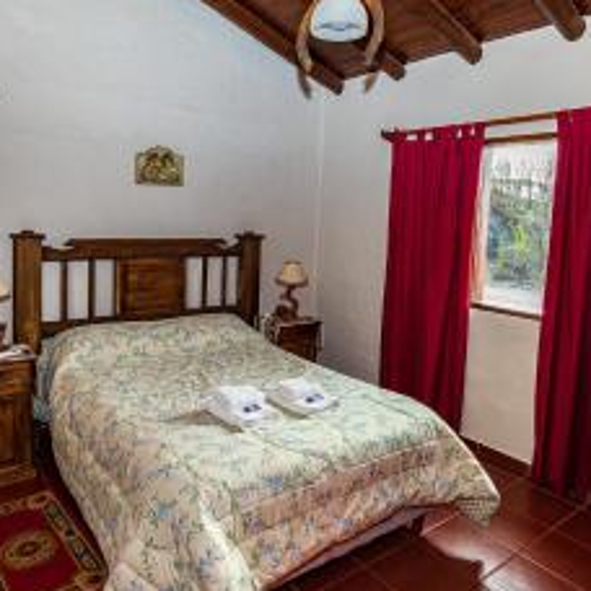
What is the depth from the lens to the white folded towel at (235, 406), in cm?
232.0
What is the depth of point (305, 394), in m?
2.47
